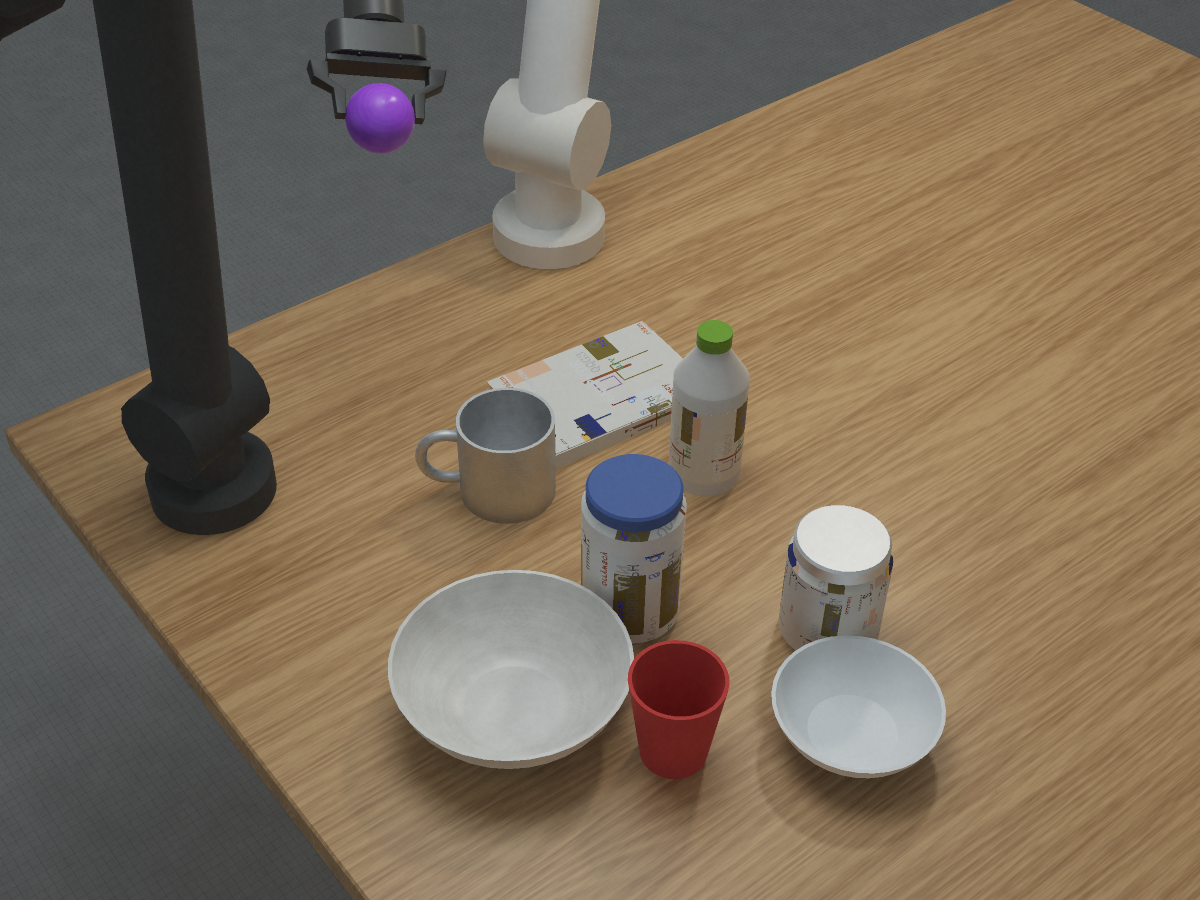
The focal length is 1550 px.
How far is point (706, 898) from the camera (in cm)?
107.6
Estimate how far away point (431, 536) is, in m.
1.331
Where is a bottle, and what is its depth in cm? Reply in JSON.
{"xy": [709, 413], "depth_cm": 130.6}
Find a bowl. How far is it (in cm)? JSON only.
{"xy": [858, 706], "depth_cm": 119.6}
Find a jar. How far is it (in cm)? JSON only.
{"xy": [635, 541], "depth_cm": 115.9}
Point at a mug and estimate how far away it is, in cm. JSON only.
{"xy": [495, 472], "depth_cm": 130.3}
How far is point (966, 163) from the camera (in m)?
1.780
